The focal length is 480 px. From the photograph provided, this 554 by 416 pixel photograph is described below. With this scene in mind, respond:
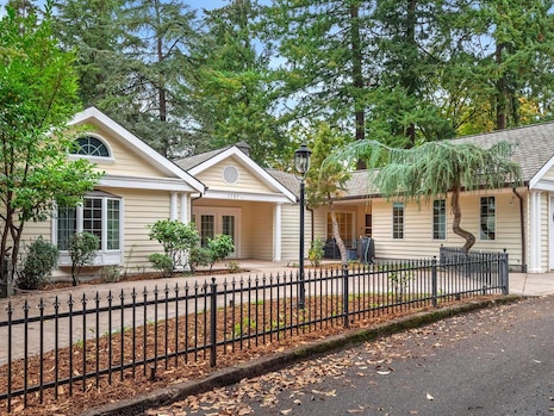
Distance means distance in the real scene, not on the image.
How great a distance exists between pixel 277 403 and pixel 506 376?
2.48 meters

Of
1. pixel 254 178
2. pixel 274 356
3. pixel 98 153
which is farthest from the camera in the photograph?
pixel 254 178

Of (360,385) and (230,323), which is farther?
(230,323)

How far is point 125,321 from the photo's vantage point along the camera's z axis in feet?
24.8

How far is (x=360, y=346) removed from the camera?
6374mm

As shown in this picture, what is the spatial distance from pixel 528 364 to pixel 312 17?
26.8 meters

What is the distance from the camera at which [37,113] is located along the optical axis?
10176 mm

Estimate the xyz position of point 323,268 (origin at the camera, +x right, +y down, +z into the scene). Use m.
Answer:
(1.55, 2.01, 15.91)

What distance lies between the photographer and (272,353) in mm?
5584

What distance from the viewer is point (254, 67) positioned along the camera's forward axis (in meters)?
31.7

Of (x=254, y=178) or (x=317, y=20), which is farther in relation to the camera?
(x=317, y=20)

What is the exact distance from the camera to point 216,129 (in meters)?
31.3

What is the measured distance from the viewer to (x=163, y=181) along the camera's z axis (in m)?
14.7

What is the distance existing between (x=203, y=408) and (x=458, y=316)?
5.40 metres

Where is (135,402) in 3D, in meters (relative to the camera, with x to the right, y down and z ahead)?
(-1.21, 1.66, 4.23)

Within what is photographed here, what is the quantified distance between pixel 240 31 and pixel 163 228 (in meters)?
21.9

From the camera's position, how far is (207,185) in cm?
1738

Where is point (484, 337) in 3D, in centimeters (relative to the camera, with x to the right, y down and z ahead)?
(290, 181, 662)

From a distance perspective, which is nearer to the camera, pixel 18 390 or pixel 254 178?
pixel 18 390

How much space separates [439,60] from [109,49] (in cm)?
2008

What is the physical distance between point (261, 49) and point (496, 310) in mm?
27202

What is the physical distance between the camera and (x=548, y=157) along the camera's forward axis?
14415 mm

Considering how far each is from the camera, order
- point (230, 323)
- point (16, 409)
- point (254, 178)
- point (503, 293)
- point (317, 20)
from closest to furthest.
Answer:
point (16, 409)
point (230, 323)
point (503, 293)
point (254, 178)
point (317, 20)
